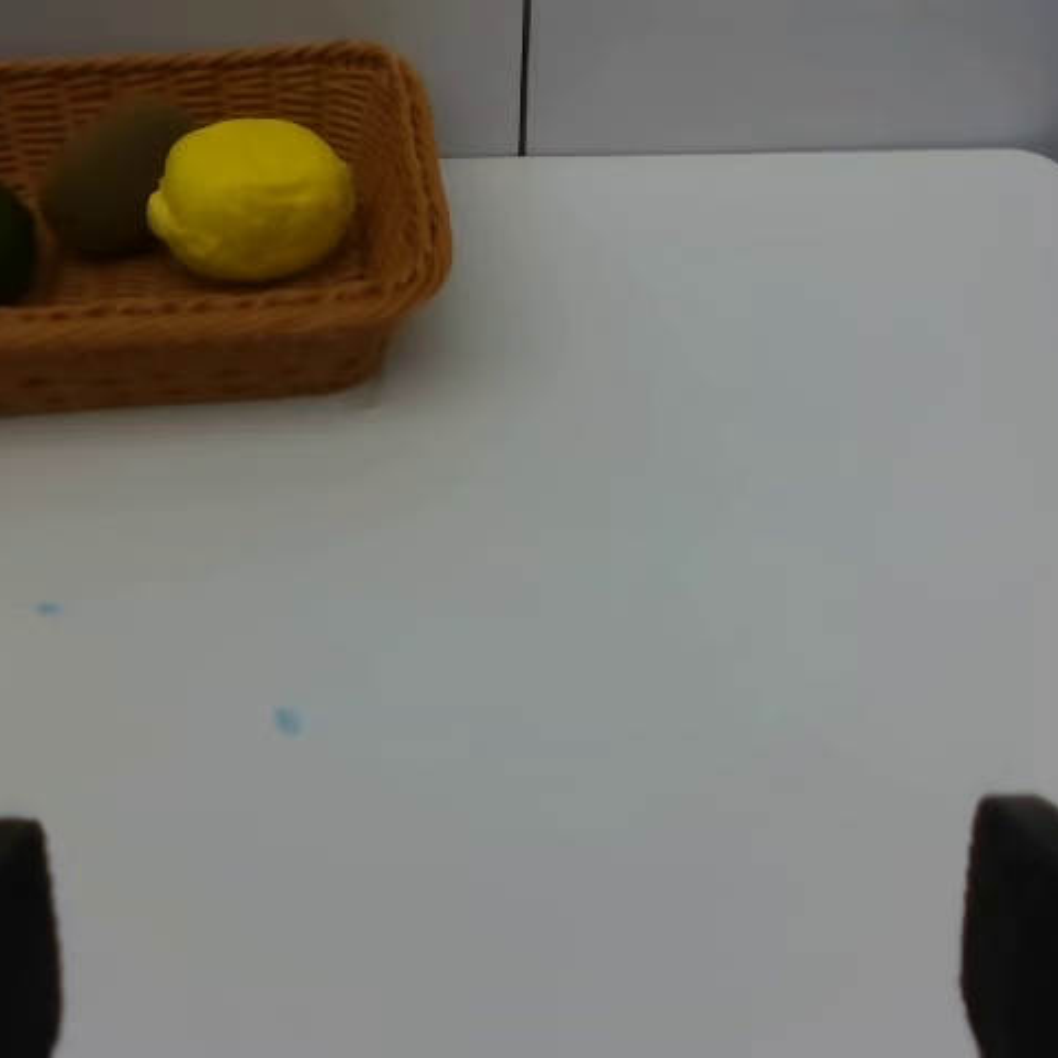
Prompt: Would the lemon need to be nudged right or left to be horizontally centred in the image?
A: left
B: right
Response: B

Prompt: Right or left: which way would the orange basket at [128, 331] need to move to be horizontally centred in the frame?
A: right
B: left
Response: A

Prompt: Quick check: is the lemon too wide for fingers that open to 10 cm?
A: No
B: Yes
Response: A

